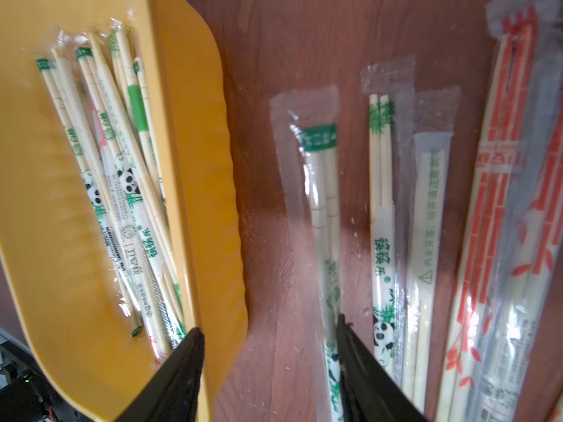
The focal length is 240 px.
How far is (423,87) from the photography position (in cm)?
10.2

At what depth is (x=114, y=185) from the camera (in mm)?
161

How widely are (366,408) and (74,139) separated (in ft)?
0.738

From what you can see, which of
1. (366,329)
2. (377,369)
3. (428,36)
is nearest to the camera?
(377,369)

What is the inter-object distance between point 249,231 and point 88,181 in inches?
5.05

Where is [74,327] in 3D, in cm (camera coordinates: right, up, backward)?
(-16.3, -8.5, -18.2)

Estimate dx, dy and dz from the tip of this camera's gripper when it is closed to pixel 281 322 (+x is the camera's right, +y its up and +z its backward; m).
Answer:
(0.002, -0.018, -0.059)

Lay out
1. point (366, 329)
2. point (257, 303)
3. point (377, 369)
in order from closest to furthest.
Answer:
point (377, 369)
point (366, 329)
point (257, 303)

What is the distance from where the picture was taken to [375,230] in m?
0.117

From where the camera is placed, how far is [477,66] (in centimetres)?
9.4

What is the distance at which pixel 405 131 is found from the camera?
4.20 inches

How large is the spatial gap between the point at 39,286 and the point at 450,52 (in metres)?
0.277

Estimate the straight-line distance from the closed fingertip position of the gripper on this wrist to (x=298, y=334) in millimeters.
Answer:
62

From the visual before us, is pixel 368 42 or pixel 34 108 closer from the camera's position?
pixel 368 42

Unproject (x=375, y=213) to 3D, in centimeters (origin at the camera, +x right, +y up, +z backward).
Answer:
(4.5, -0.1, -11.6)

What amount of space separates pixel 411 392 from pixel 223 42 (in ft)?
0.524

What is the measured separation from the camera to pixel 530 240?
0.099 meters

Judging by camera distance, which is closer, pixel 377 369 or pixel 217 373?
pixel 377 369

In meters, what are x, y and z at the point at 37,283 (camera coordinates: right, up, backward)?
(-0.177, -0.049, -0.166)

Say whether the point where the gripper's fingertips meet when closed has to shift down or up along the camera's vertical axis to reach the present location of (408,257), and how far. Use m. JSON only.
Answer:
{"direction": "up", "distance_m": 0.029}

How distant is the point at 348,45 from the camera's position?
0.353 ft

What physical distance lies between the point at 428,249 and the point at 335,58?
9.4 cm

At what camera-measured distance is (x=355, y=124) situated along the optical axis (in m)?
0.114

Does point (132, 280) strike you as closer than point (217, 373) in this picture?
No

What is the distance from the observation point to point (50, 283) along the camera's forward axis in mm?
172

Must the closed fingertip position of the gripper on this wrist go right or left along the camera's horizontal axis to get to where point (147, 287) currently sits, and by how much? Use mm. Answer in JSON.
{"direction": "left", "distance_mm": 93}

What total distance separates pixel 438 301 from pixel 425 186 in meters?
0.053
